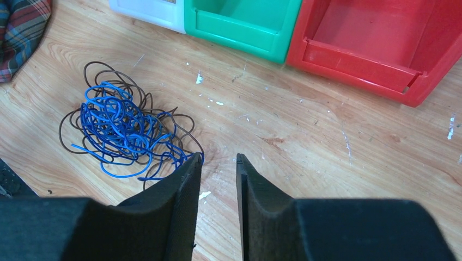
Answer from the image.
The red bin at (379, 44) and the plaid cloth at (24, 13) differ in distance from the gripper's fingertips, and the farther object is the plaid cloth.
Side of the white bin at (162, 13) the gripper is on (as seen in the image): right
